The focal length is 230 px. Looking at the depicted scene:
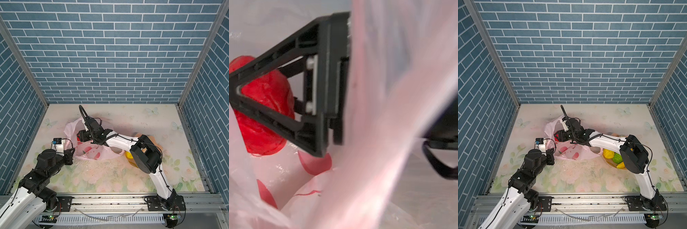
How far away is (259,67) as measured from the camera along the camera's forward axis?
0.437ft

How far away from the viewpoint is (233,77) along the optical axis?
137 millimetres

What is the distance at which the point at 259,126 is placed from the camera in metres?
0.148

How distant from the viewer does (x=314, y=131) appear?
0.405 ft

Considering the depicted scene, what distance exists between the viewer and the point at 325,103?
11.5cm

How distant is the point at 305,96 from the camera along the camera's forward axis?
0.123 m

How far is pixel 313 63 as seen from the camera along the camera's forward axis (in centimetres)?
11.9
